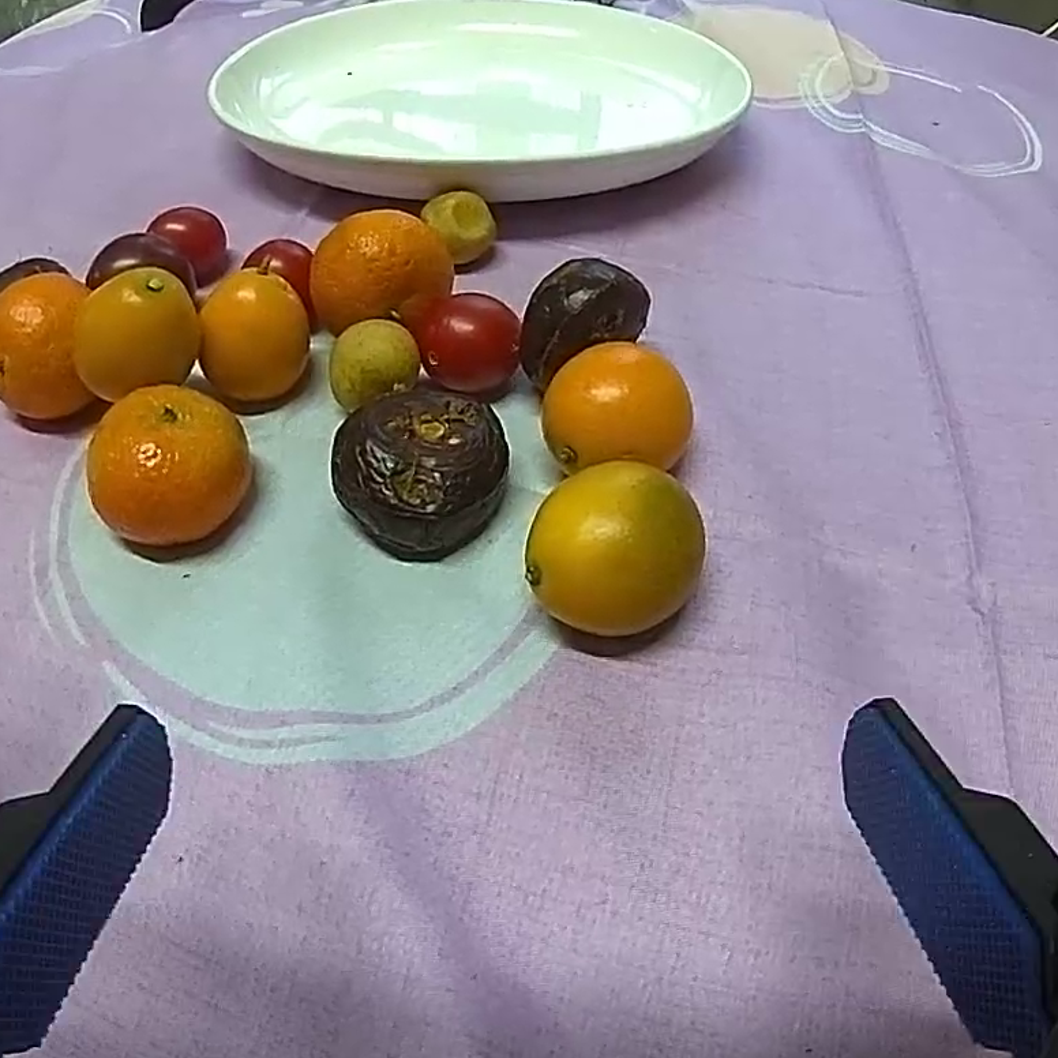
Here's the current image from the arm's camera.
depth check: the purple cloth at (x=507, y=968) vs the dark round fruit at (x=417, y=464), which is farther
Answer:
The dark round fruit is further away.
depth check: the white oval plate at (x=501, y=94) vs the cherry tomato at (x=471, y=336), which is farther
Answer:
The white oval plate is further away.
